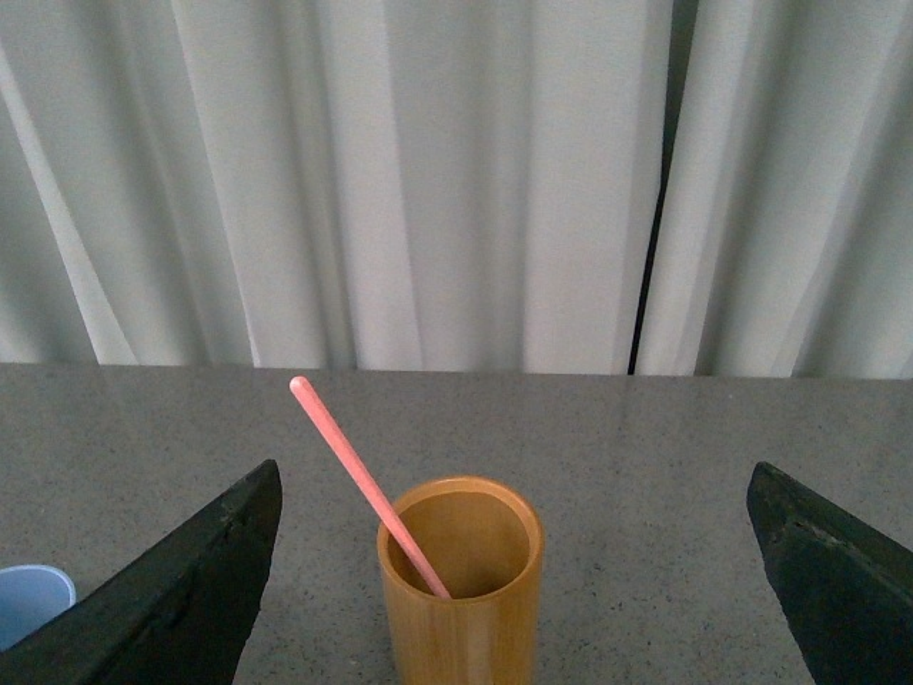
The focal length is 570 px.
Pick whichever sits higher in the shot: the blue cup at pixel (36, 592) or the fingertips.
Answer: In the shot, the fingertips appear higher than the blue cup at pixel (36, 592).
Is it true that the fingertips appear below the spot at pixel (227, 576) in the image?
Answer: No.
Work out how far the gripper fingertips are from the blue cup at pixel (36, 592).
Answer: My estimate: 317 mm.
